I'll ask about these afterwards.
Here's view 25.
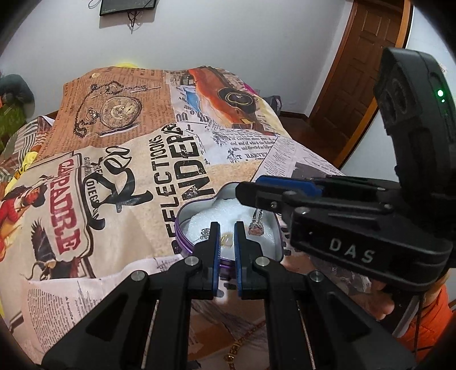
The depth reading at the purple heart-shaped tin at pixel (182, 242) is 5.3in.
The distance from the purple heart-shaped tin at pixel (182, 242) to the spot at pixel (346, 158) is 50.5in.
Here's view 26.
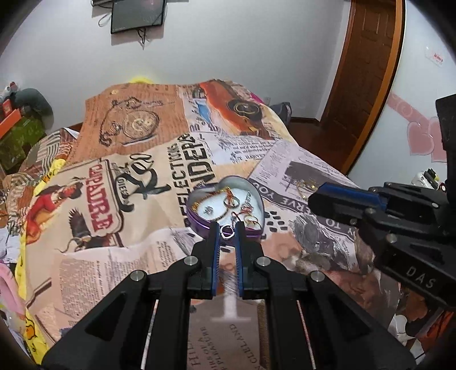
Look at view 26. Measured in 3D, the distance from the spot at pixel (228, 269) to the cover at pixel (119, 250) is 5.5in.
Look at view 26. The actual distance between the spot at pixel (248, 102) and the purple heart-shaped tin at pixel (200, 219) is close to 25.6in.
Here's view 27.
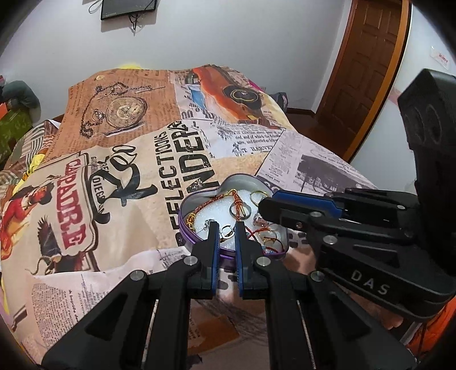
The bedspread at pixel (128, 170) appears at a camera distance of 7.8in.
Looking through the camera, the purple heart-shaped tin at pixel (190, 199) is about 6.1in away.
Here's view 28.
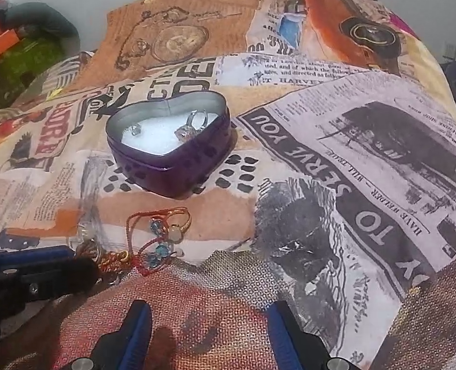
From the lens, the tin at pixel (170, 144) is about 8.1in away.
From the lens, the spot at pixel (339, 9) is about 24.2in away.
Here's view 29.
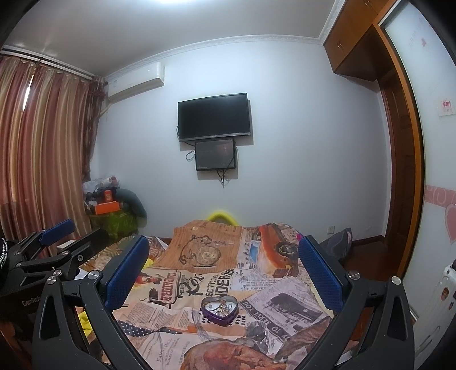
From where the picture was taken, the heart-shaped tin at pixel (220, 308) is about 15.3in away.
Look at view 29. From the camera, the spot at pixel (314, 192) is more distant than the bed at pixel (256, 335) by 50.9in.
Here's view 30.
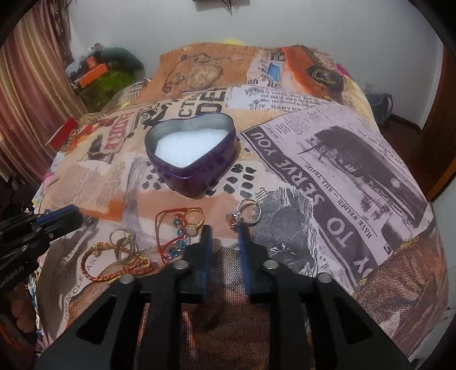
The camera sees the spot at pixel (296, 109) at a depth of 9.0in.
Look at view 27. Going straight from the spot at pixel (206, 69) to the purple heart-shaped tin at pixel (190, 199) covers 28.3in.
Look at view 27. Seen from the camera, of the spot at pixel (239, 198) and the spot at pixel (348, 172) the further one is the spot at pixel (348, 172).
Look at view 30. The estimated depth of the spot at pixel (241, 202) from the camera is 5.8in.
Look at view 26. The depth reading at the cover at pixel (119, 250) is 7.1in.
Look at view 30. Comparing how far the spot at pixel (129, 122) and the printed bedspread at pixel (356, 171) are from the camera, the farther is the spot at pixel (129, 122).
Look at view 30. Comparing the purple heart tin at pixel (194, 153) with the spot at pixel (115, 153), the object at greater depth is the spot at pixel (115, 153).
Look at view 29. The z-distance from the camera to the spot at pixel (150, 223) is 76.0in.
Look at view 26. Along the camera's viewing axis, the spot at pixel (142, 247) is 7.5in out.
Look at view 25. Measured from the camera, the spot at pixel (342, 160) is 41.6in away.
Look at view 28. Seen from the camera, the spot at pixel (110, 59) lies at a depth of 24.2in.
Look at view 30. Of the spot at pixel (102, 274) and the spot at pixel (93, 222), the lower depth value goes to the spot at pixel (102, 274).
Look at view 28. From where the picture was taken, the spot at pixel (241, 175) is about 8.0in away.
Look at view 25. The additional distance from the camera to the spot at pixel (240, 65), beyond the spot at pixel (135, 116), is 34.2in.
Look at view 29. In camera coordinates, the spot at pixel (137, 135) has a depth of 72.7in.
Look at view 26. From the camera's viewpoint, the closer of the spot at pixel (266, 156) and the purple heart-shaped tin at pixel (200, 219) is the purple heart-shaped tin at pixel (200, 219).
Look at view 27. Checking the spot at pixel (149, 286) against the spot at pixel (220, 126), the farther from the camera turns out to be the spot at pixel (220, 126).
